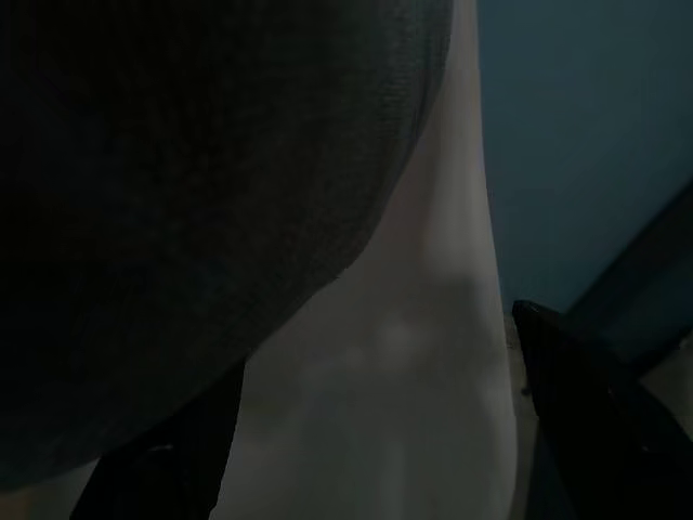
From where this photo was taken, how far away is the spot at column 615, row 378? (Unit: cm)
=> Estimated at 7.5 centimetres.
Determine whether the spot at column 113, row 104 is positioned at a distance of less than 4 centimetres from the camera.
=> No.
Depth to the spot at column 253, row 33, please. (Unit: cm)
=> 5.6 centimetres.
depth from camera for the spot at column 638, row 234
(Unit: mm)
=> Roughly 536 millimetres.
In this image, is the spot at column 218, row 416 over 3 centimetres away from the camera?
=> Yes.
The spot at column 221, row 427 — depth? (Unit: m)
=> 0.079 metres or so.
